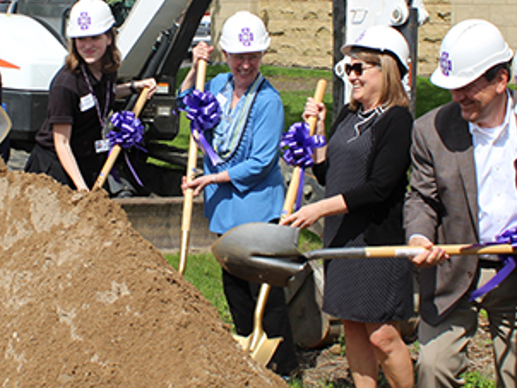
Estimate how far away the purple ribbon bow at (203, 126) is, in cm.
460.5
